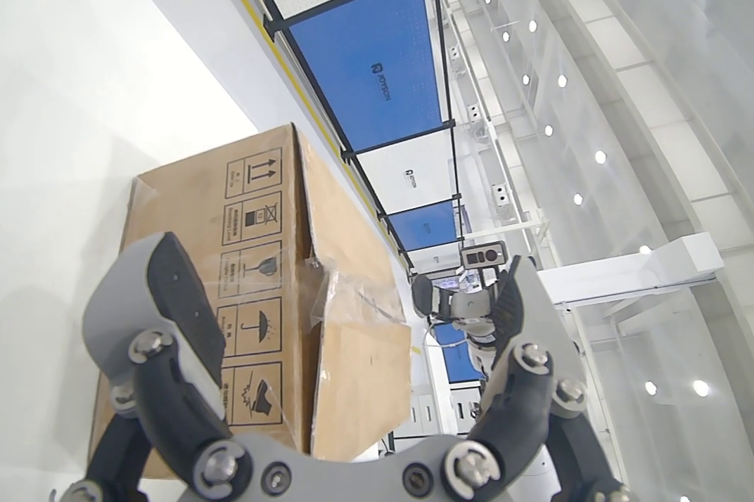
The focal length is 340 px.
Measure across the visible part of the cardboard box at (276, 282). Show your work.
Actual span ≈ 27.7 cm
Opposite edges: (201, 154), (371, 444)
Span in pixels = √((371 - 201)² + (444 - 154)²) = 336 px
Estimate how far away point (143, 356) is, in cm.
7.3
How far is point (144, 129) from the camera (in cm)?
32.0
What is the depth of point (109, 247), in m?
0.265
